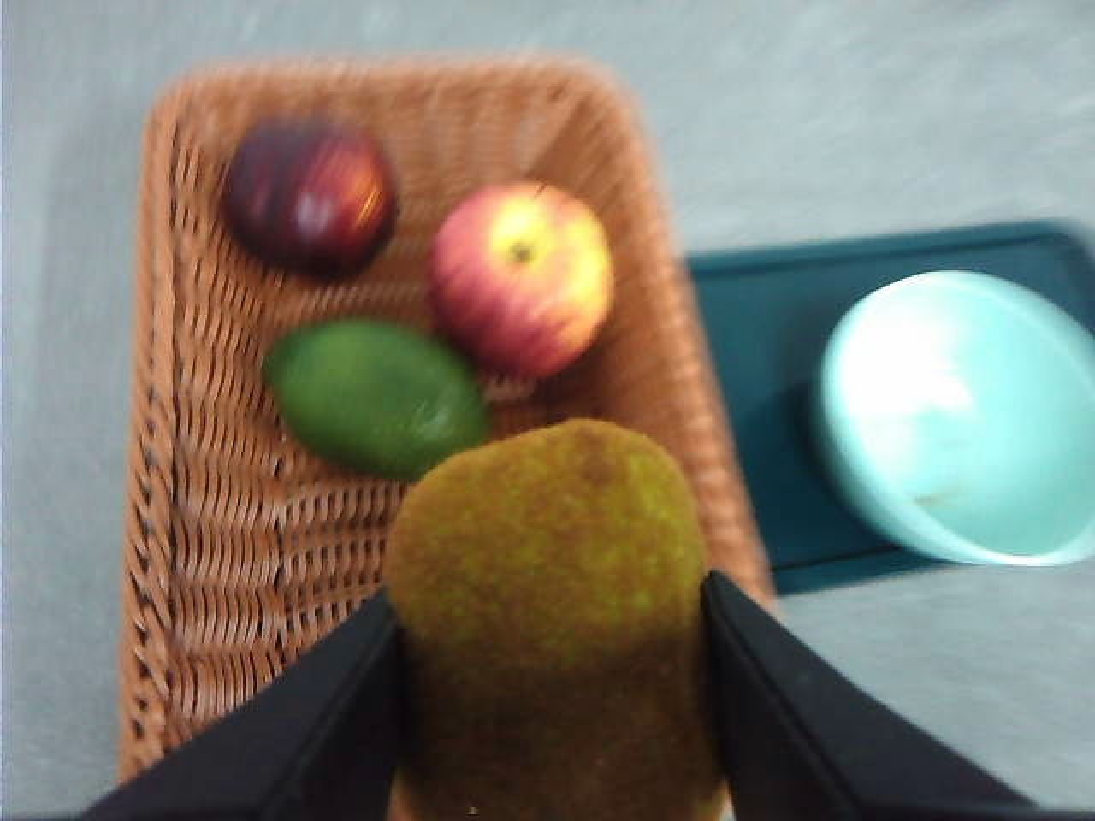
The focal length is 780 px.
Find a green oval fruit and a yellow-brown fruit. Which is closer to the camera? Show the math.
Green oval fruit: pixel (377, 394), depth ≈ 26.5 cm
Yellow-brown fruit: pixel (553, 599), depth ≈ 9.4 cm
Comparison: 9.4 < 26.5
Closer: yellow-brown fruit
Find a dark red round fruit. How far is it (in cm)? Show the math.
Pixel: (312, 195)
Opposite edges: (227, 180), (394, 215)
Size in pixels = √((394 − 227)² + (215 − 180)²) = 171 px
Physical size ≈ 6.4 cm
Depth = focal length × physical size ÷ size in pixels = 780 × 6.4 ÷ 171 = 29.2 cm
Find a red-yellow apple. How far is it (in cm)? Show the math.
Pixel: (520, 279)
Opposite edges: (521, 183), (521, 375)
Size in pixels = 375 − 183 = 192 px
Physical size ≈ 7.2 cm
Depth = focal length × physical size ÷ size in pixels = 780 × 7.2 ÷ 192 = 29.2 cm
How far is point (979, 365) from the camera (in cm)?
35.3
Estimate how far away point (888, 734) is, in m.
0.08
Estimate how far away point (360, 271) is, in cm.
31.5
